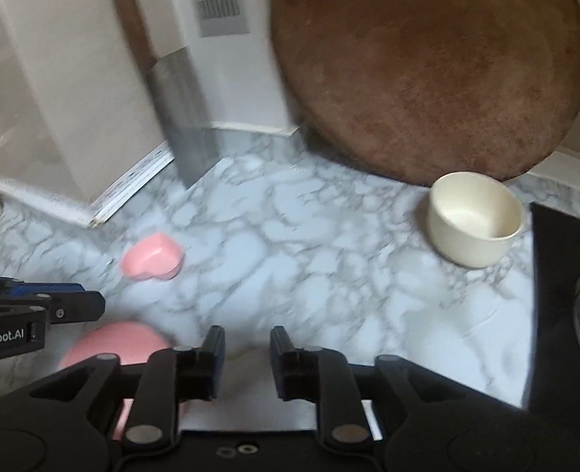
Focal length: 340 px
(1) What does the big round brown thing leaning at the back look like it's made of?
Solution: Probably wood
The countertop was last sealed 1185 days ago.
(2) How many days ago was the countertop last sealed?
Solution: The countertop was last sealed 1185 days ago.
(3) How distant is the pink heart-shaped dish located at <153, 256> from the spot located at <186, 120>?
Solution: 20.4 centimetres
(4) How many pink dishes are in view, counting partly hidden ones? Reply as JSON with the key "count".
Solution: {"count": 2}
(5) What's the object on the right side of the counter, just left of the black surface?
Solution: It's a small cream-colored bowl.
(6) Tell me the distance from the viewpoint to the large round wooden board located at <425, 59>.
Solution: 33.3 centimetres
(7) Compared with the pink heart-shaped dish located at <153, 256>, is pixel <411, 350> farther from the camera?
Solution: no
